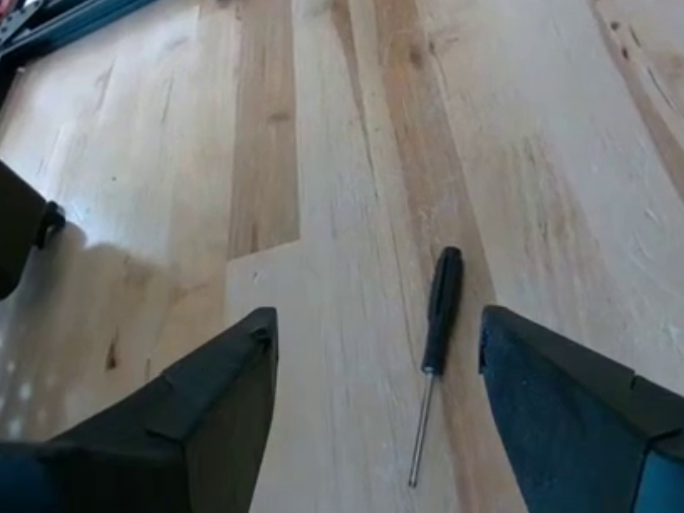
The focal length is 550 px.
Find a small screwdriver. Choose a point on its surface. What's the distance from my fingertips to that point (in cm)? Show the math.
Where the fingertips would meet: pixel (387, 332), depth ~ 11.0 cm
Small screwdriver: pixel (431, 349), depth ~ 21.6 cm
Forward = object depth - fingertip depth = 21.6 - 11.0 = 10.6 cm
Right of the fingertips ~ 2.7 cm
Down from the fingertips ~ 2.5 cm
Total distance = sqrt(forward**2 + right**2 + down**2) = sqrt(10.6**2 + 2.7**2 + 2.5**2) = 11.2 cm
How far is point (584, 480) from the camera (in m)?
0.071
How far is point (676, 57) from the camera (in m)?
0.247
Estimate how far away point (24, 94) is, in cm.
52.0
